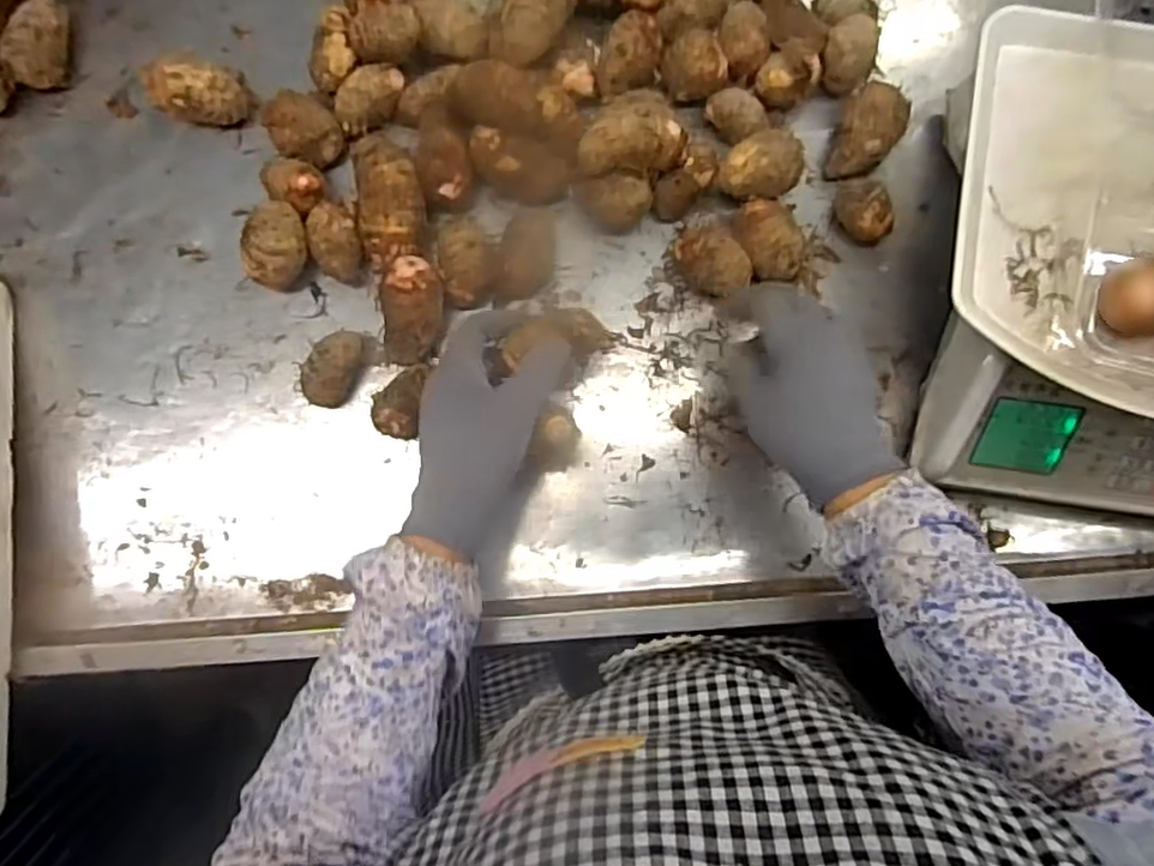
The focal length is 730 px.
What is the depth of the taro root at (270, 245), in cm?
54.0
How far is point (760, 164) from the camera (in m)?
0.52
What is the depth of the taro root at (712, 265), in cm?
53.3
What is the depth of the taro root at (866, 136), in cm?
55.1
